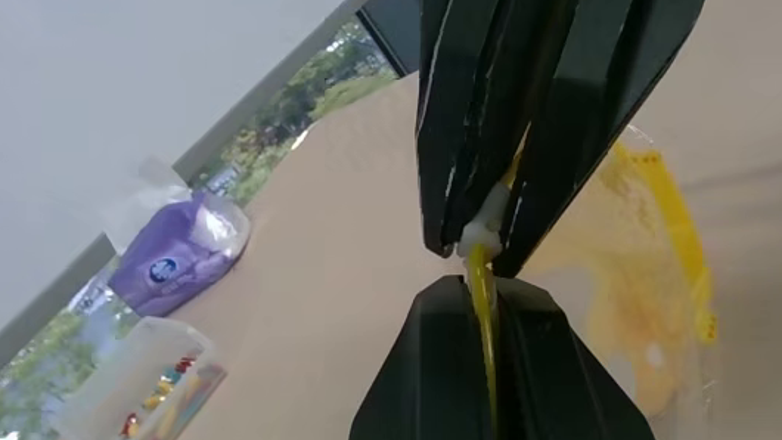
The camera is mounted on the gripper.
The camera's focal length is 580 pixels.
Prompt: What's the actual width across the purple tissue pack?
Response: 0.079 m

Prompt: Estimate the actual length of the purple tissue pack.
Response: 0.137 m

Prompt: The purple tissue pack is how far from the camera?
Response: 0.551 m

